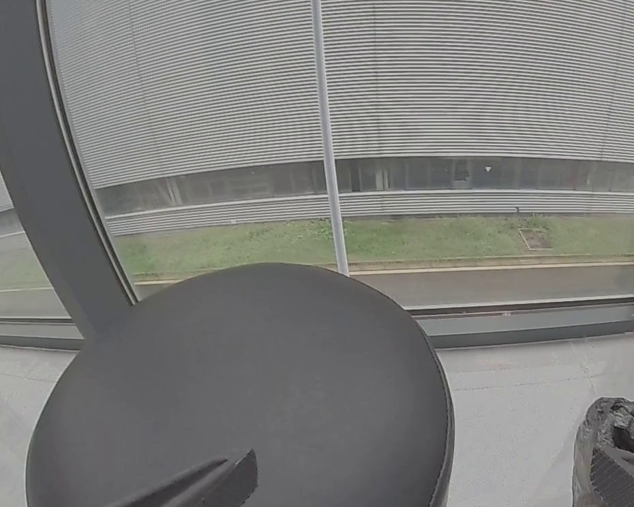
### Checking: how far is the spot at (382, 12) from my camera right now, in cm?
54.2 cm

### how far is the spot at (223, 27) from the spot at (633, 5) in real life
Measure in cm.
75.2 cm

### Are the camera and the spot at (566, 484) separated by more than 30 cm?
yep

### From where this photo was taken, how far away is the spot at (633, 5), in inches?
15.8 in

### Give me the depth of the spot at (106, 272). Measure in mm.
863 mm

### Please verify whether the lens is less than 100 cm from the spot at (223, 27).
yep

